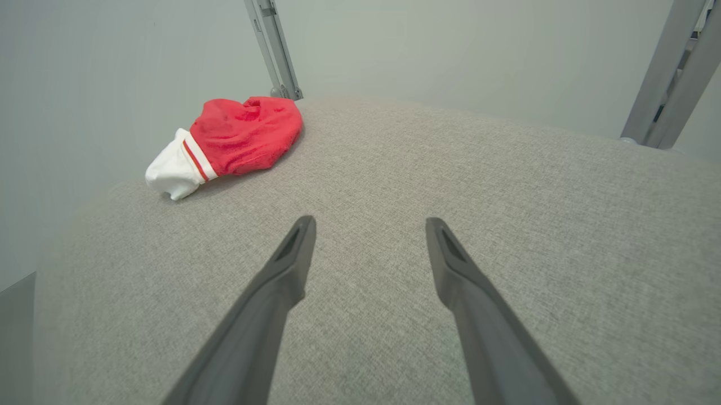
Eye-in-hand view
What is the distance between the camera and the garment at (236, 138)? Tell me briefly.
Depth: 29.7 centimetres.
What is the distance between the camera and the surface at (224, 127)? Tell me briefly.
Depth: 30.7 centimetres.
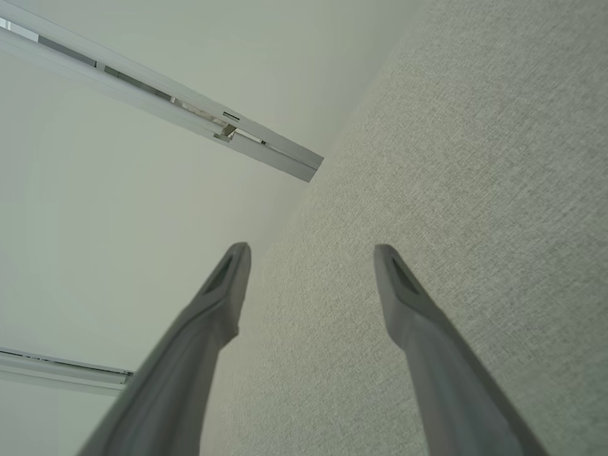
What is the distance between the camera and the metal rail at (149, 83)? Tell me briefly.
Depth: 61.2 centimetres.
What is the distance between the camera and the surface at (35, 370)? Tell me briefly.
Depth: 104.7 centimetres.
